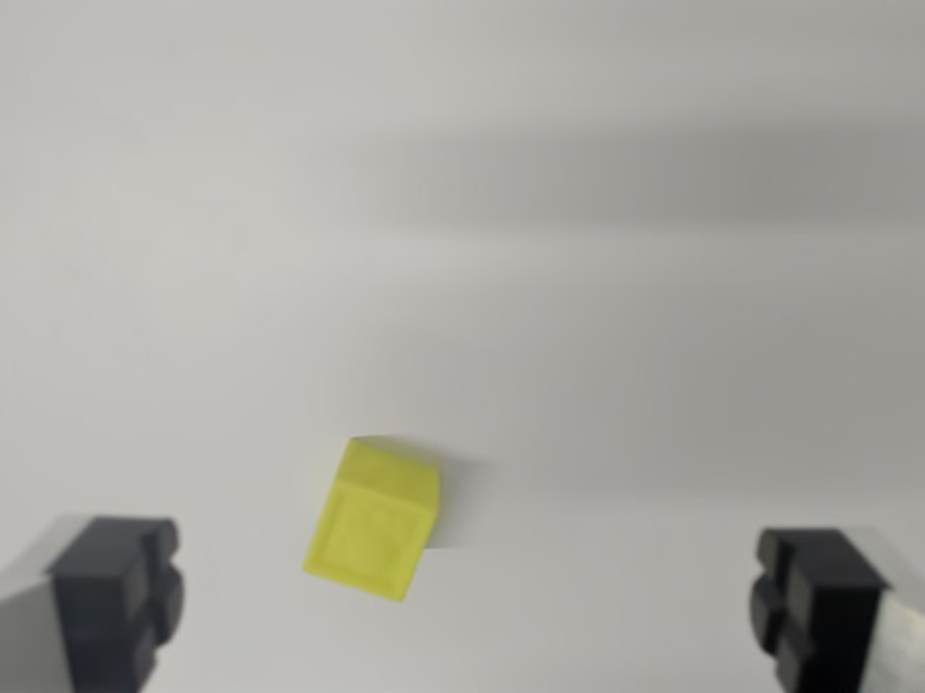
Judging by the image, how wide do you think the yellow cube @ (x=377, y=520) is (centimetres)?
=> Approx. 5.3 centimetres.
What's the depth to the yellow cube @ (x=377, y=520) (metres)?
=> Approx. 0.366 metres.
